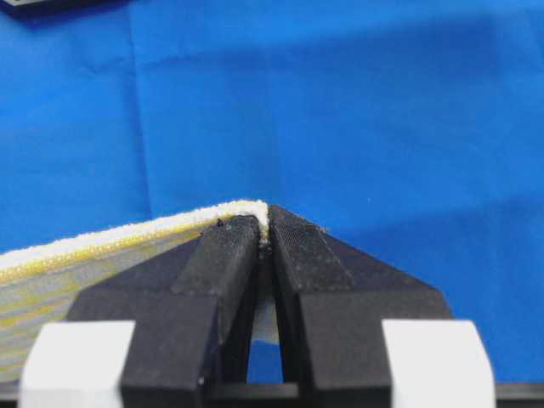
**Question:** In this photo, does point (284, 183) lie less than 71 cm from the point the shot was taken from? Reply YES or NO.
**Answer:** YES

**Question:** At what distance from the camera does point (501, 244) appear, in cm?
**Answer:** 29.9 cm

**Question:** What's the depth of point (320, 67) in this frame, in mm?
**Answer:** 334 mm

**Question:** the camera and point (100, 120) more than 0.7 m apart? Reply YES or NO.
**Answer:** NO

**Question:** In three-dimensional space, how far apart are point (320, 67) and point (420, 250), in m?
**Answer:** 0.126 m

